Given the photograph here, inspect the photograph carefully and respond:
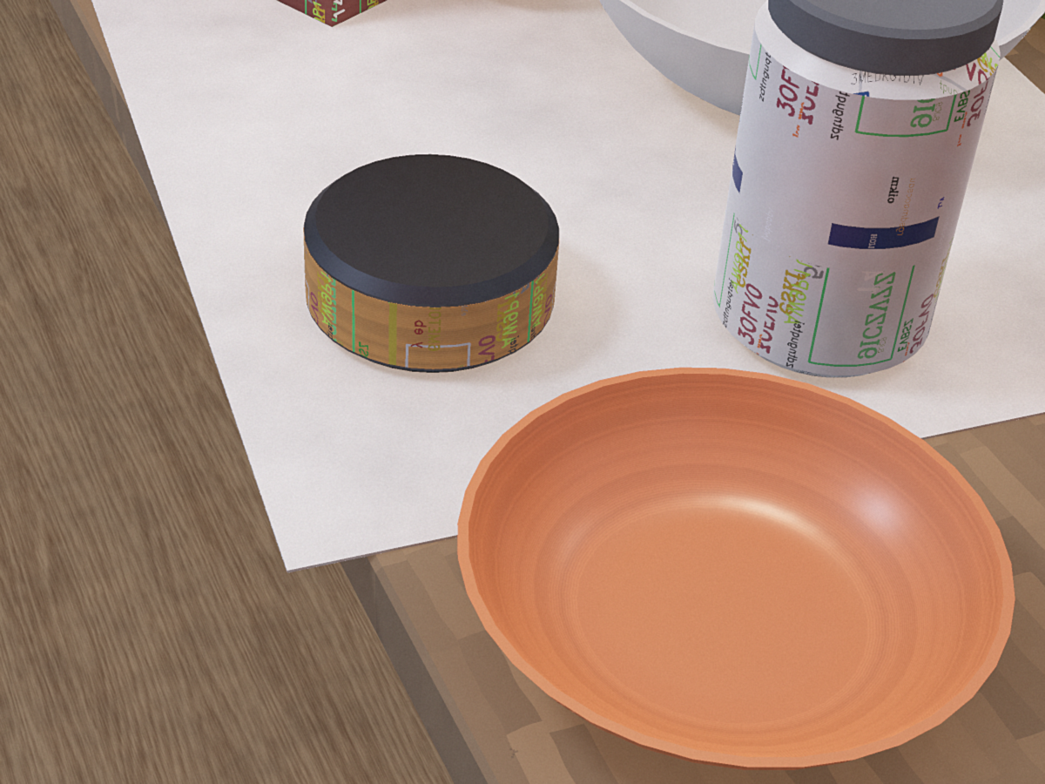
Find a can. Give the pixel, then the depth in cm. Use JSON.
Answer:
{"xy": [430, 262], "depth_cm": 56.2}

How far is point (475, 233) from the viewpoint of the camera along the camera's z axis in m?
0.576

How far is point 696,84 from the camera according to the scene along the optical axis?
0.672m

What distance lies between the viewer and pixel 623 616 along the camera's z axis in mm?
492

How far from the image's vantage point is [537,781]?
0.453m

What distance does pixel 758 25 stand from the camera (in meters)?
0.537

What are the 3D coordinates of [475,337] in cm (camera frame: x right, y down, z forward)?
(-1.5, -1.7, 56.4)

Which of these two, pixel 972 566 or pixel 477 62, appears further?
pixel 477 62

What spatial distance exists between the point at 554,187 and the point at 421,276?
0.399 ft

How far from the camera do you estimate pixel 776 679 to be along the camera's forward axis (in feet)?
1.566

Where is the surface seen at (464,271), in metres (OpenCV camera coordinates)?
(-0.018, -0.038, 0.560)

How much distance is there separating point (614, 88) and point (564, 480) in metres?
0.254

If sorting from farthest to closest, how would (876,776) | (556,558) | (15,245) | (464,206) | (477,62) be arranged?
(15,245) → (477,62) → (464,206) → (556,558) → (876,776)

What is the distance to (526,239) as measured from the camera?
57.5 cm

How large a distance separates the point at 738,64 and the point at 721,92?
1.00 inches

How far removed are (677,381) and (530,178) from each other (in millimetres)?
160

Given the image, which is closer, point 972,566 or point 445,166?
point 972,566

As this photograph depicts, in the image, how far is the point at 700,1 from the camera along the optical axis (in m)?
0.764
